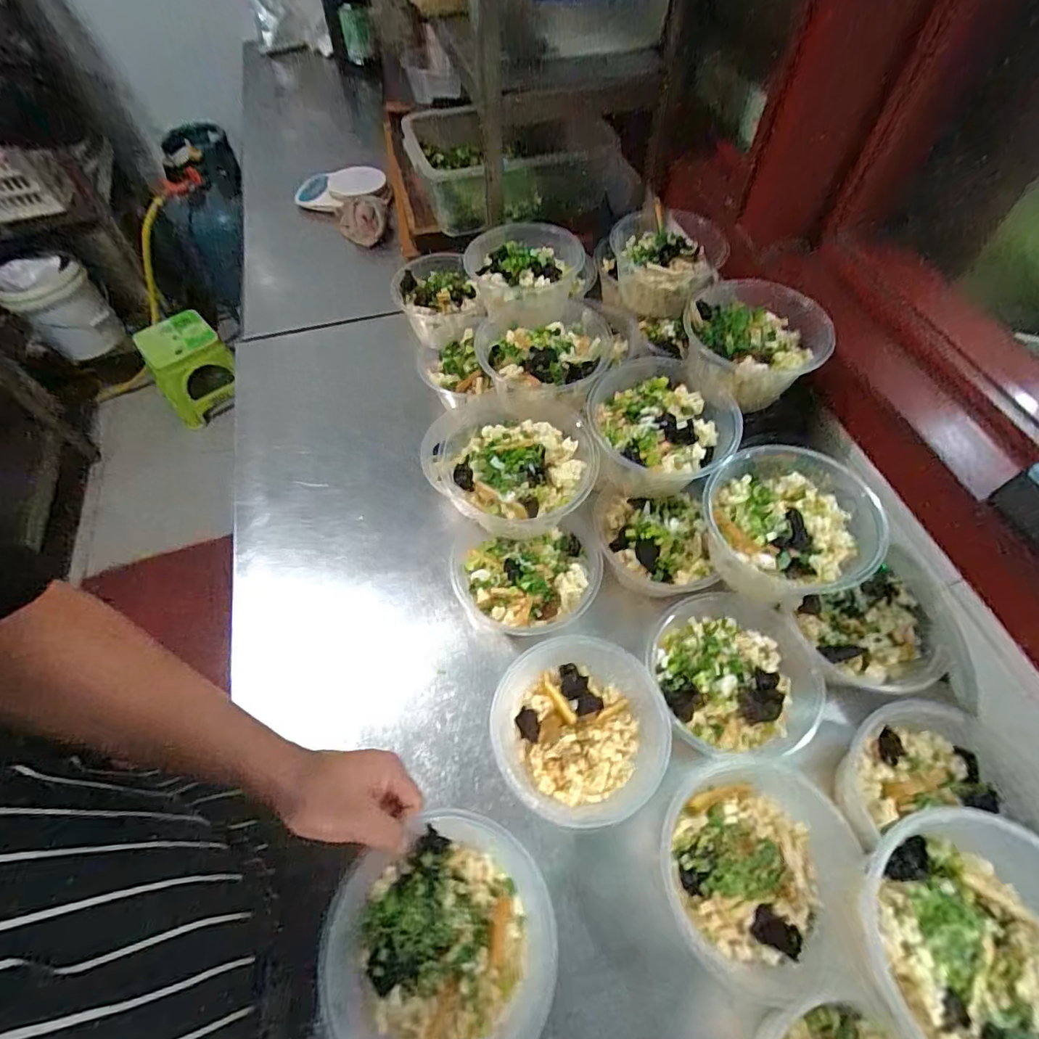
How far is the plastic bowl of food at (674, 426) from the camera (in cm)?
60.3
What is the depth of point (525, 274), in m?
0.72
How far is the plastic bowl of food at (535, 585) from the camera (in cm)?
61.9
